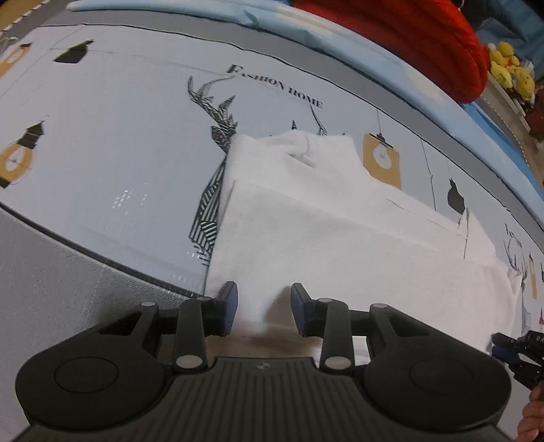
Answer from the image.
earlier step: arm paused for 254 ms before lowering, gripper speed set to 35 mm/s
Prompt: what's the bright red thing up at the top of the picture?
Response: it looks like a piece of red fabric, only partly in view.

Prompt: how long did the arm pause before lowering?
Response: 254 ms

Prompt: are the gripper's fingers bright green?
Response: no, the gripper's fingers are black.

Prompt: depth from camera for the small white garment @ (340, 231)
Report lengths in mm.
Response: It's 198 mm away.

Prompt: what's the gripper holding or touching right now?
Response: its fingertips are at the near edge of the folded white cloth, but it's not clear whether they're gripping it.

